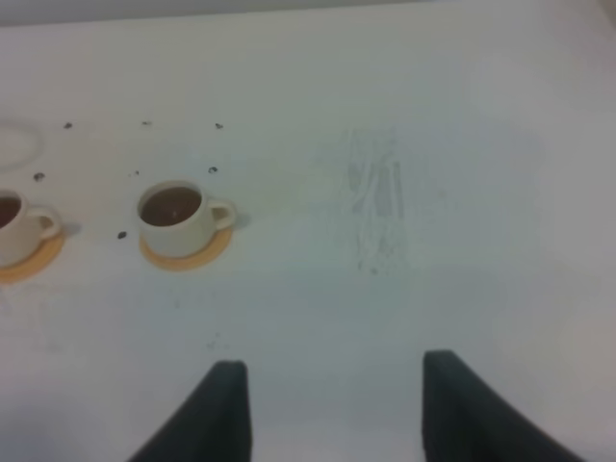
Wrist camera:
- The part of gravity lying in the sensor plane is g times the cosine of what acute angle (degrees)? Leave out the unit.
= 48
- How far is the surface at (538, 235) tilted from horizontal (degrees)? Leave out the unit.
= 0
